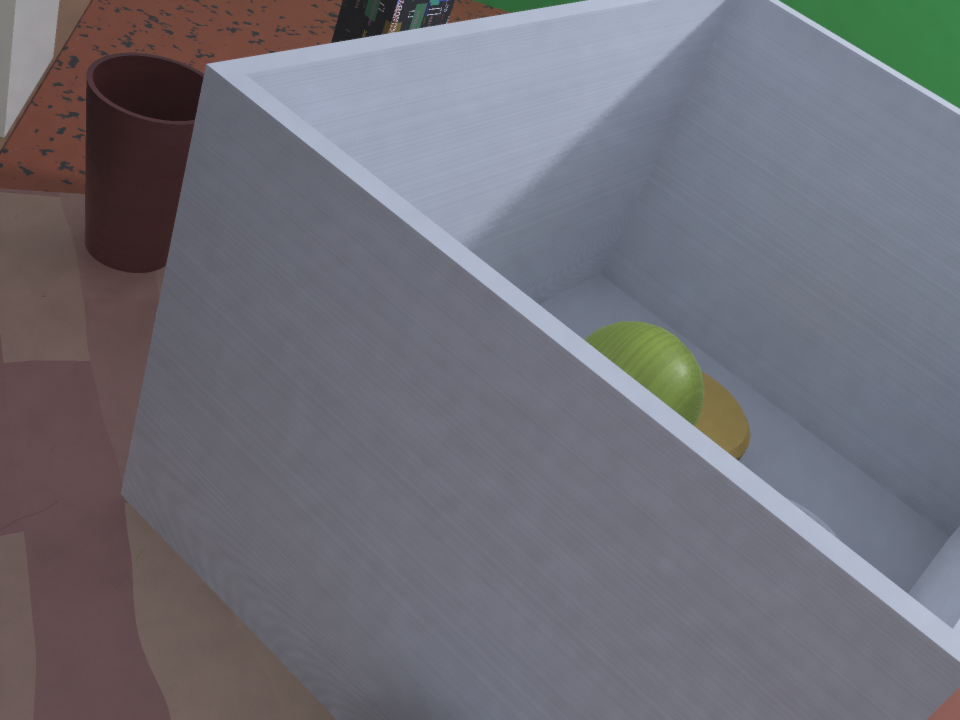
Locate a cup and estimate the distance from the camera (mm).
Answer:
[136,156], 586 mm

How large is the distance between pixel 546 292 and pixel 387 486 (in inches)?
14.10

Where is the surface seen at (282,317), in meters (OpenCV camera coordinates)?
(-0.071, -0.015, 0.410)

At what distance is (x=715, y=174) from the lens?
72.0 centimetres

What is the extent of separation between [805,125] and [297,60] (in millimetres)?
366

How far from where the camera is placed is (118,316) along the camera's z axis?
611 mm

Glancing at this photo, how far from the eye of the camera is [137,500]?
20.27 inches

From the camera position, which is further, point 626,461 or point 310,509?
point 310,509

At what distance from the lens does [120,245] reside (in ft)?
2.057

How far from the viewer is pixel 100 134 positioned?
0.585 meters

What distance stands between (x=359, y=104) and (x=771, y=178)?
330 mm

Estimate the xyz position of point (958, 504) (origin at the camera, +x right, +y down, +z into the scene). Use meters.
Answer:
(0.288, 0.087, 0.691)

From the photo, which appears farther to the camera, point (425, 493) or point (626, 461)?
point (425, 493)

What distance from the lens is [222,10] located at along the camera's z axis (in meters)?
0.923

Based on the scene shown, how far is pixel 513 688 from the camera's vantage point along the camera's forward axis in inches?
15.62

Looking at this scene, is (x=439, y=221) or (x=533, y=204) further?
(x=533, y=204)

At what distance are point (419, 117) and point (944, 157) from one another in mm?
312

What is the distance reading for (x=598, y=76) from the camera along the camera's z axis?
23.75 inches
